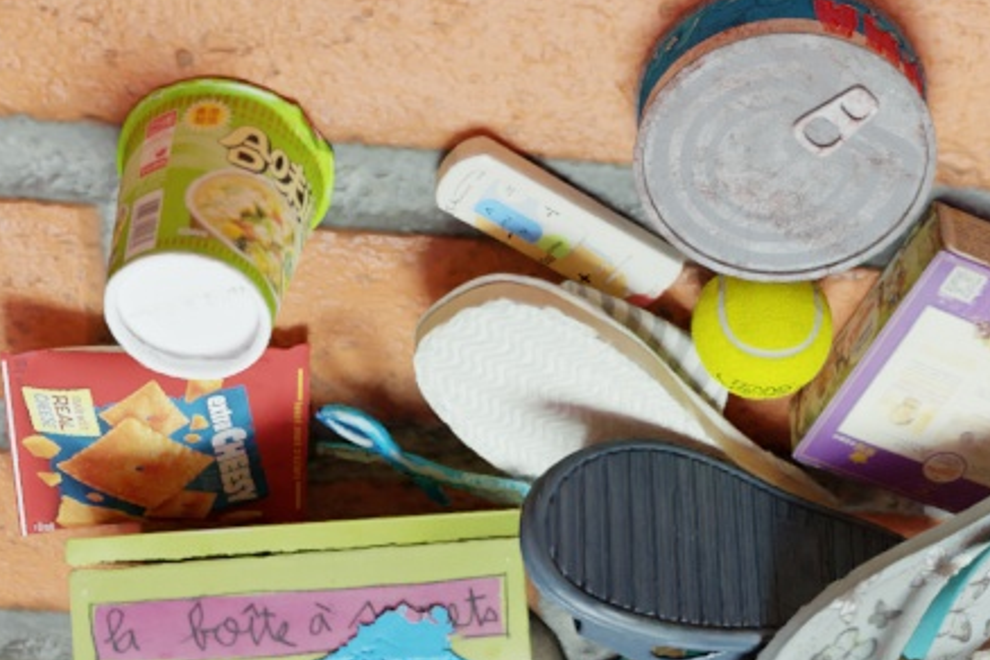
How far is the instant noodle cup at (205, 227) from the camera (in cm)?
90.4
